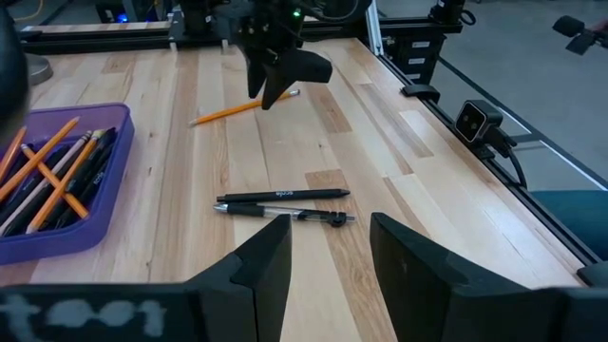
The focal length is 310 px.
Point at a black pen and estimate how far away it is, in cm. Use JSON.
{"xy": [336, 218], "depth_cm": 31.3}
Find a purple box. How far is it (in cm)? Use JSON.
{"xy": [72, 238], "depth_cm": 26.6}
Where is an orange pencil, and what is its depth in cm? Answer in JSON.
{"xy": [231, 109], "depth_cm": 46.7}
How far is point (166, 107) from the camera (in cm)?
47.5
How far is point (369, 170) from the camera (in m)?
0.38
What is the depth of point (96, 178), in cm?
33.4
